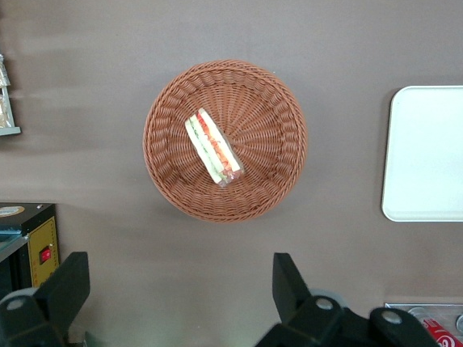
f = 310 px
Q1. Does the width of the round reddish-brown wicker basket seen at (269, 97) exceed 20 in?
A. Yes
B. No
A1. B

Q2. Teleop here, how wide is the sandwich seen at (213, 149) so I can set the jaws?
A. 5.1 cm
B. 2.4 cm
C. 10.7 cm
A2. A

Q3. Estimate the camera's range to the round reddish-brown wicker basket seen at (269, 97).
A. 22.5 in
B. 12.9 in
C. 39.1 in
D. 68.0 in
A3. A

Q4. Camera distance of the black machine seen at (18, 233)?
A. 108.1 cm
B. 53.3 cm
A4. B

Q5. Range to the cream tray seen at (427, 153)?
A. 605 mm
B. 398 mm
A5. A

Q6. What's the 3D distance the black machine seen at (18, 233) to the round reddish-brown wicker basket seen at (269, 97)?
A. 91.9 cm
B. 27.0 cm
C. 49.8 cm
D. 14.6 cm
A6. C

